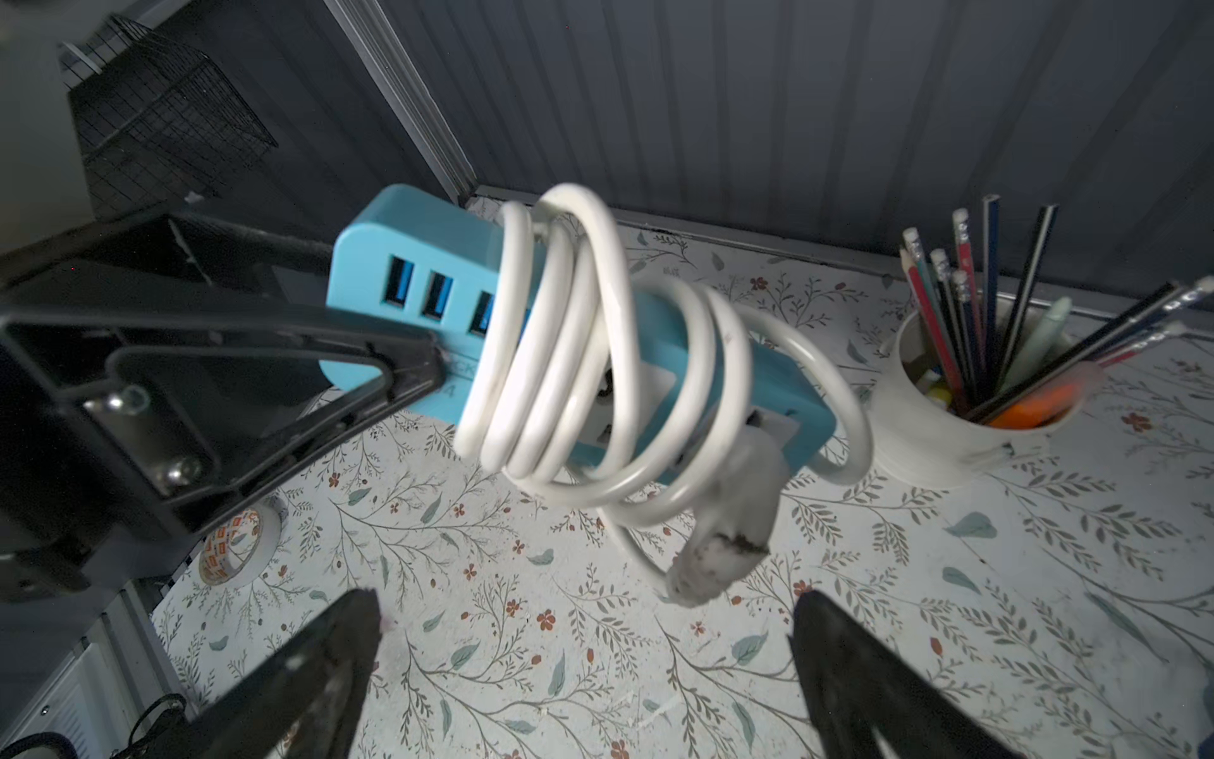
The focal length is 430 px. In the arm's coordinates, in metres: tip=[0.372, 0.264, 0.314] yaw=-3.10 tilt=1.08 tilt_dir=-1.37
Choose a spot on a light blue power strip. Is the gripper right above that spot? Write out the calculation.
Light blue power strip: at (415, 254)
Where the gripper would land: (702, 664)
Error right in the image ≈ -0.029 m
Error up in the image ≈ 0.068 m
Image right, in the arm's axes = (cos(yaw), sin(yaw)) = (cos(-3.10), sin(-3.10)) = (-0.999, -0.042)
Image up, in the arm's axes = (-sin(yaw), cos(yaw)) = (0.042, -0.999)
Move = error right * image right + error up * image up = -0.029 * (-0.999, -0.042) + 0.068 * (0.042, -0.999) = (0.032, -0.067) m
Goal = tip + move = (0.372, 0.264) + (0.032, -0.067) = (0.404, 0.197) m
Length of the move = sqrt(0.032^2 + (-0.067)^2) = 0.074 m
Lined up (within 0.02 m)? 0.074 >= 0.02, so no
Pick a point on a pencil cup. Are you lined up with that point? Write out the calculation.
Pencil cup: at (933, 449)
Where the gripper would land: (702, 664)
Error right in the image ≈ 0.175 m
Error up in the image ≈ 0.110 m
Image right, in the arm's axes = (cos(yaw), sin(yaw)) = (cos(-3.10), sin(-3.10)) = (-0.999, -0.042)
Image up, in the arm's axes = (-sin(yaw), cos(yaw)) = (0.042, -0.999)
Move = error right * image right + error up * image up = 0.175 * (-0.999, -0.042) + 0.110 * (0.042, -0.999) = (-0.170, -0.117) m
Goal = tip + move = (0.372, 0.264) + (-0.170, -0.117) = (0.202, 0.147) m
Length of the move = sqrt((-0.170)^2 + (-0.117)^2) = 0.206 m
Lined up (within 0.02 m)? 0.206 >= 0.02, so no
